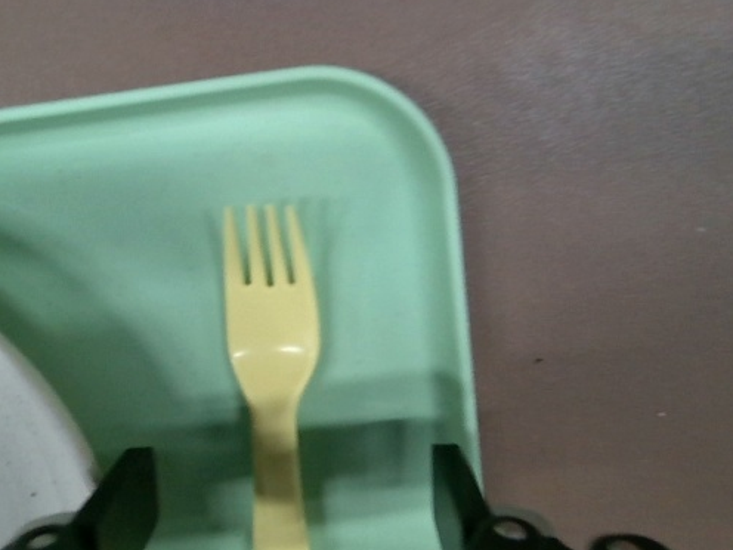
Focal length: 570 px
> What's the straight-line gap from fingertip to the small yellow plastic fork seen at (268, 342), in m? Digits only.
0.04
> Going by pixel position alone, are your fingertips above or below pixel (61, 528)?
above
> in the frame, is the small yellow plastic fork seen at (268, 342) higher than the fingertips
yes
